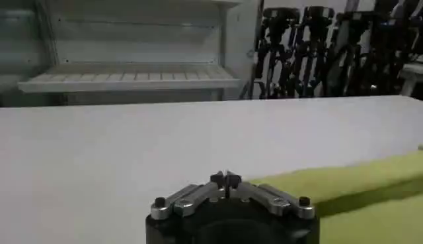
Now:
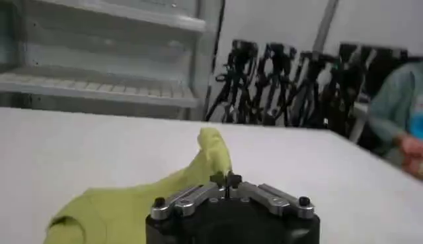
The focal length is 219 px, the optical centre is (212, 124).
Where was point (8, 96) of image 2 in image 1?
[45, 97]
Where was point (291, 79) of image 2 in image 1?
[328, 46]
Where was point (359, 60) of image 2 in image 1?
[403, 14]
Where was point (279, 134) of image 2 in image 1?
[353, 104]
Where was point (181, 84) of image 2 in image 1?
[213, 64]
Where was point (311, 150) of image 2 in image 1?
[399, 118]
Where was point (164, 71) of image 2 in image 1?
[193, 53]
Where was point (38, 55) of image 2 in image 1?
[66, 52]
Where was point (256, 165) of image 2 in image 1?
[357, 140]
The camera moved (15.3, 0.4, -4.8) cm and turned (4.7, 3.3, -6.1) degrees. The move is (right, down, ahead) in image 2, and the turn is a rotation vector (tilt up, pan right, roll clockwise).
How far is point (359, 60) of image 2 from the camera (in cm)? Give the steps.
Same point in image 1: (403, 14)
Lens distortion: small
Corrected for the turn = (403, 14) rotated by (-4.7, -3.3, 6.1) degrees = (385, 58)
Parallax in x = 385 - 359 = 26 px
Pixels from centre = 385 - 212 = 173 px
Depth = (focal length * move right - pixels from centre * move ahead) / parallax = (219 * 15.3 - 173 * (-4.8)) / 26 = (3350.7 - (-830.4)) / 26 = 4181.1 / 26 = 160.8 cm
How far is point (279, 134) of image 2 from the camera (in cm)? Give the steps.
Same point in image 1: (353, 104)
Lens distortion: small
Corrected for the turn = (353, 104) rotated by (-4.7, -3.3, 6.1) degrees = (336, 136)
Parallax in x = 336 - 279 = 57 px
Pixels from centre = 336 - 212 = 124 px
Depth = (focal length * move right - pixels from centre * move ahead) / parallax = (219 * 15.3 - 124 * (-4.8)) / 57 = (3350.7 - (-595.2)) / 57 = 3945.9 / 57 = 69.2 cm
